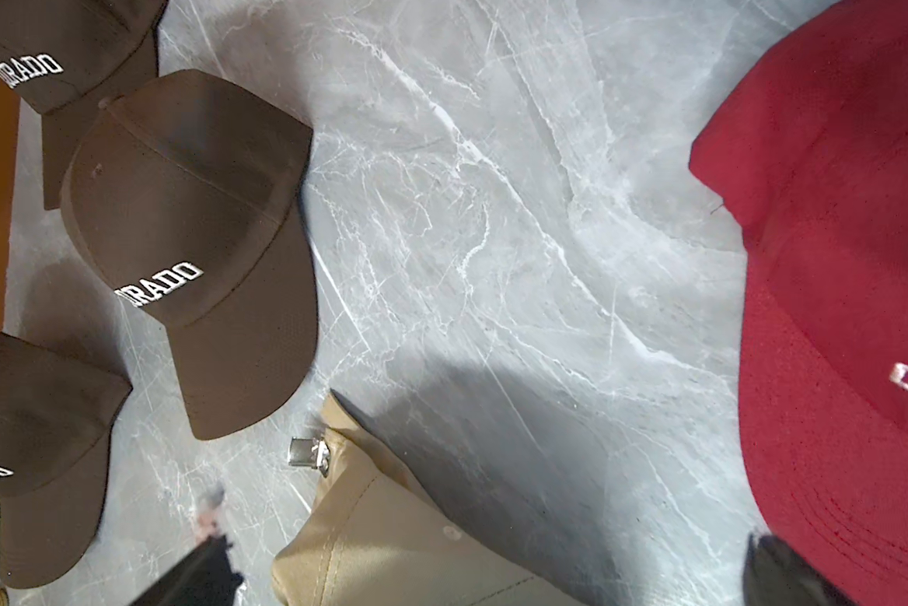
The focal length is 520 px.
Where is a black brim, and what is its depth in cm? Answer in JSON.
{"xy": [242, 355], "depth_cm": 35.5}
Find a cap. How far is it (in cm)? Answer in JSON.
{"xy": [190, 161], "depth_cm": 30.3}
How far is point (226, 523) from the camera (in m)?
0.398
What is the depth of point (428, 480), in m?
0.319
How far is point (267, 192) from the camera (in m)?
0.344
